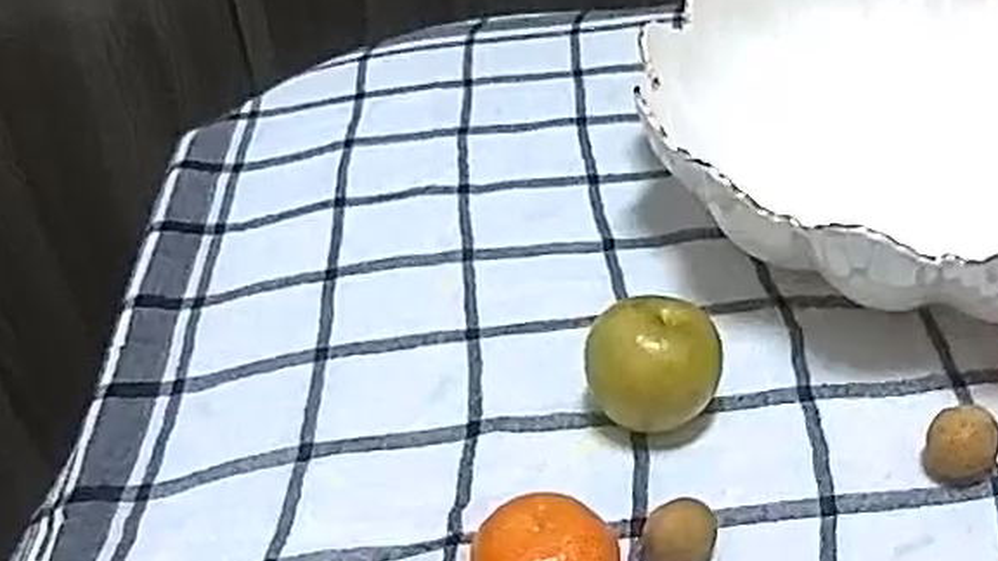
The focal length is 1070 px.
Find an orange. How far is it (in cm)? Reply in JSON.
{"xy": [548, 558], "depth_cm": 29.5}
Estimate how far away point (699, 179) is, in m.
0.390
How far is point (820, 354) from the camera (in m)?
0.395
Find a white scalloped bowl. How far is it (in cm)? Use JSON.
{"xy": [913, 128], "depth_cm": 50.3}
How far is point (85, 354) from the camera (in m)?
0.720
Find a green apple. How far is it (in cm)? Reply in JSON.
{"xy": [654, 354], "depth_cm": 35.1}
